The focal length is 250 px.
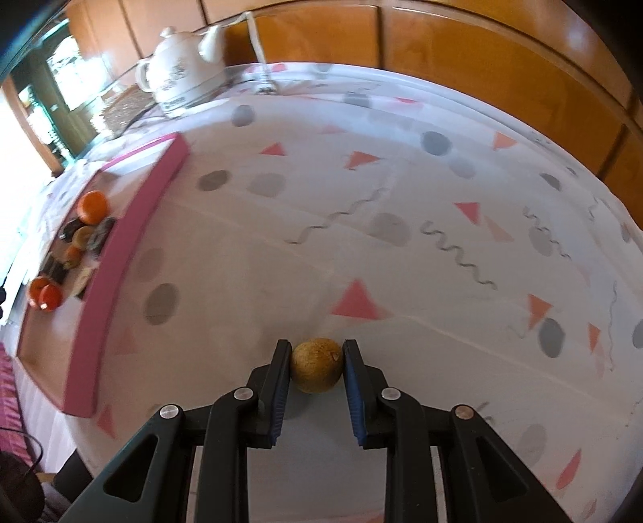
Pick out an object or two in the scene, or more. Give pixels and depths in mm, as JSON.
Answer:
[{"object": "patterned tablecloth", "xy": [402, 241], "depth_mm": 157}, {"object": "pink-rimmed tray", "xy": [121, 258], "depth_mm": 156}, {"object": "round brown fruit", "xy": [316, 364], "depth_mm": 102}]

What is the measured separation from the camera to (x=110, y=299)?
0.474 ft

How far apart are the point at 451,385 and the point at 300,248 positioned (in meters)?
0.125

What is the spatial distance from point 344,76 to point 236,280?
34.7 centimetres

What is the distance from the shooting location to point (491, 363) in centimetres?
11.5

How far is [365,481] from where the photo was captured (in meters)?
0.094

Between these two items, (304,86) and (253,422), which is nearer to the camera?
(253,422)

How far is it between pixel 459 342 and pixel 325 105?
0.841 ft

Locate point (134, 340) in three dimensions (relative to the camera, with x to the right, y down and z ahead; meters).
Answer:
(-0.128, 0.042, 0.136)

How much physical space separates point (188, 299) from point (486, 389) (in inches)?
7.63

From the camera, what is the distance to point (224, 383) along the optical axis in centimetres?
12.2

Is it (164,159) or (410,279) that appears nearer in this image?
(410,279)

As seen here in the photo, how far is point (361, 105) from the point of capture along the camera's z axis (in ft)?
0.699

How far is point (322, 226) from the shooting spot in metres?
0.167

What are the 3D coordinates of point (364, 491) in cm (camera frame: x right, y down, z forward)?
(2.5, 10.7, 9.1)

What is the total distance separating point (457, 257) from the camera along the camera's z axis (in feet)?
0.489

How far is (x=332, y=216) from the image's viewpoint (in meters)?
0.171

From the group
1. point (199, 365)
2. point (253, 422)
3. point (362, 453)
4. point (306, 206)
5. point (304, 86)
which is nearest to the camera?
point (253, 422)
